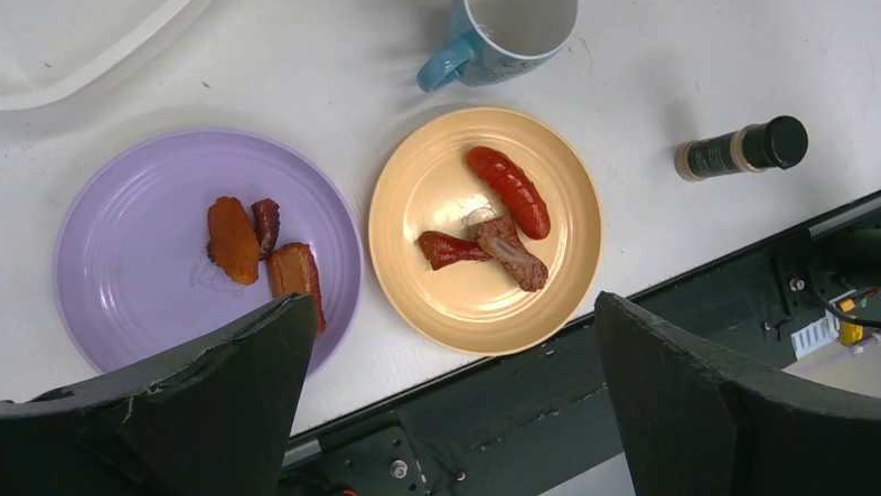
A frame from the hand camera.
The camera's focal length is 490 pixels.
(1) If I flick the purple plate at <146, 295> sideways toward whichever left-or-right border of the image is farthest, does it go right or left?
Solution: right
(2) Is a small rightward camera yaw a good way to centre the black-capped bottle at <766, 146>?
Solution: yes
(3) Want the purple plate at <146, 295> closer to the image centre? Push it from which side, left or right?
Solution: left
(4) To stop the black-capped bottle at <766, 146> from being pushed sideways into the red sausage at <491, 166>, which side of the black-capped bottle at <766, 146> should a stopper go on, left or right, as the camera sees it?
Solution: left
